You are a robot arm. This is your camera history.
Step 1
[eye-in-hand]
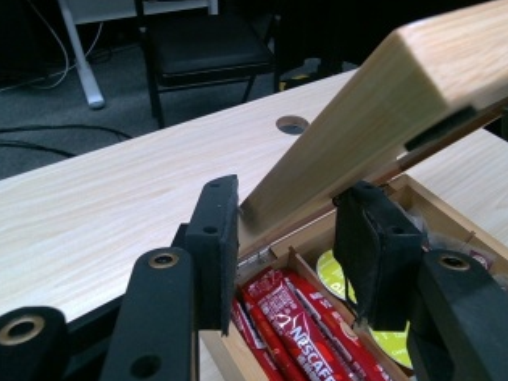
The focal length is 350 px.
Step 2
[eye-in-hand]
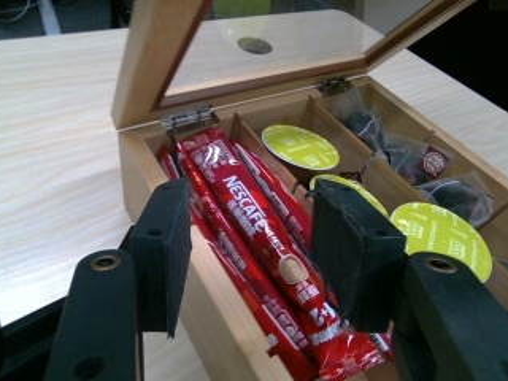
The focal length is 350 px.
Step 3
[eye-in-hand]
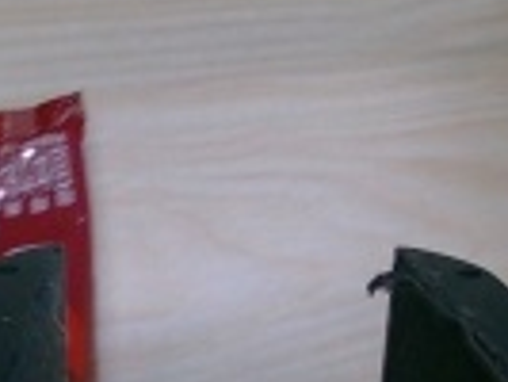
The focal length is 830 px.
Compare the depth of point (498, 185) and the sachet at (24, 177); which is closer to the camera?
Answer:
sachet at (24, 177)
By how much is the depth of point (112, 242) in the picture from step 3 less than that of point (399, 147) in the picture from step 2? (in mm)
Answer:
111
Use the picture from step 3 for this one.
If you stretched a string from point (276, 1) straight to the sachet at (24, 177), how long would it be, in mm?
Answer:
89
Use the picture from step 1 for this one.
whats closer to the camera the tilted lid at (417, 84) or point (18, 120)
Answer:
tilted lid at (417, 84)
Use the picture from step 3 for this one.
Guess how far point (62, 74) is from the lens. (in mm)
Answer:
194
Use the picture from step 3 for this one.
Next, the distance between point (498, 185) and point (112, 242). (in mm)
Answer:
91
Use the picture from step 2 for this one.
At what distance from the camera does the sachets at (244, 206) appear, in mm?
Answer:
180
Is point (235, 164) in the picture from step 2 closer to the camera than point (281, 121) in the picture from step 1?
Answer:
Yep.
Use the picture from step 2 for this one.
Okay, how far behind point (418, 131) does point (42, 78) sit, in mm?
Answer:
56
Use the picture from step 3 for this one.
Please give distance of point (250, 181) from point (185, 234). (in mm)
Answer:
21
